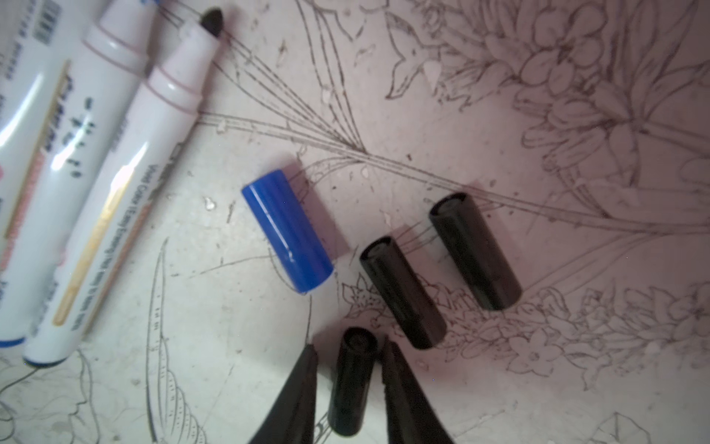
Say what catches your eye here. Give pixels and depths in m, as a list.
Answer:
- blue cap (287, 234): 0.073 m
- black cap (351, 384): 0.086 m

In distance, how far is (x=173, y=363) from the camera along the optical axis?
10.0 cm

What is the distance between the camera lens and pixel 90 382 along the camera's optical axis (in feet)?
0.339

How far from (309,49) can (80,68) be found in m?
0.057

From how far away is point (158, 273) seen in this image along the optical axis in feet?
0.293

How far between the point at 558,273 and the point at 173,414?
0.160 meters

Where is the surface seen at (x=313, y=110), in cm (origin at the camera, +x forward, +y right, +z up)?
(7.4, -1.0, 2.9)

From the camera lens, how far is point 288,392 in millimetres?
70

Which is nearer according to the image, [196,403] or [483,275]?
[483,275]

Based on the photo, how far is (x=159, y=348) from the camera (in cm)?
9.8

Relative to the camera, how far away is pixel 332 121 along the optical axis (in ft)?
0.246

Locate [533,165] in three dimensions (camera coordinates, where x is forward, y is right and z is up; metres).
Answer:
(0.077, 0.057, 0.014)

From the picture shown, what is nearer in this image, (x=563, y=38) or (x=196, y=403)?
(x=563, y=38)

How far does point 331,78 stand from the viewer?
0.236ft

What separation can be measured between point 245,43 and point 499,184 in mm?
85

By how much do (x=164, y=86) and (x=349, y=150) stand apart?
5.1 centimetres

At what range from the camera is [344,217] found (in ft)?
0.270
